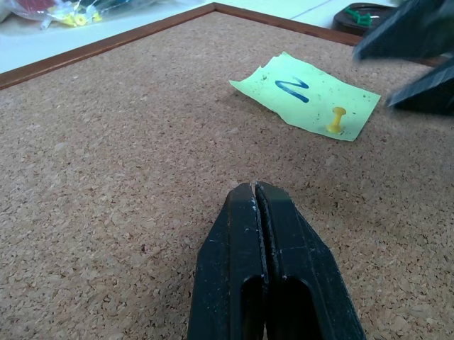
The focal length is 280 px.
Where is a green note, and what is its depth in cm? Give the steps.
Location: (307, 95)
Edges: (253, 73), (364, 123)
Size in the image = sqrt((364 - 253)^2 + (123 - 73)^2) = 122 px
True size: about 7.8 cm
Depth = focal length * true size / size in the image = 280 * 7.8 / 122 = 17.9 cm
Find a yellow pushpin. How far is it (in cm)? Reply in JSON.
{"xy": [335, 119], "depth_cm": 14.9}
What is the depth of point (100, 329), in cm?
8.1
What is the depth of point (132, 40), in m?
0.23
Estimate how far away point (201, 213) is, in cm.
10.9
